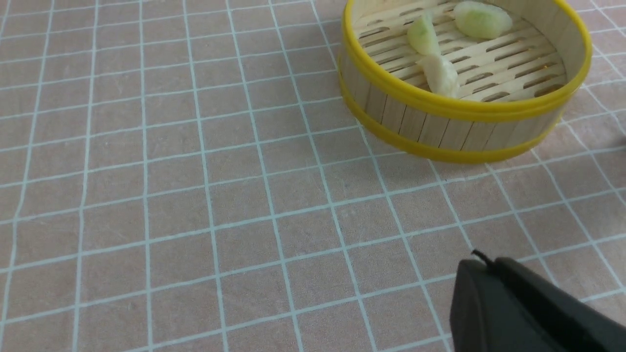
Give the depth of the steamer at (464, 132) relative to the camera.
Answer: From the look of it, the steamer at (464, 132) is 36 centimeters from the camera.
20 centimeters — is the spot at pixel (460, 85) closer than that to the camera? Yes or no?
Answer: no
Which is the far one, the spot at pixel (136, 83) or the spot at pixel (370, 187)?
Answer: Of the spot at pixel (136, 83) and the spot at pixel (370, 187), the camera is farther from the spot at pixel (136, 83).
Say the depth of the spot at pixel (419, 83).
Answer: Relative to the camera, the spot at pixel (419, 83) sits at a depth of 41 centimeters.
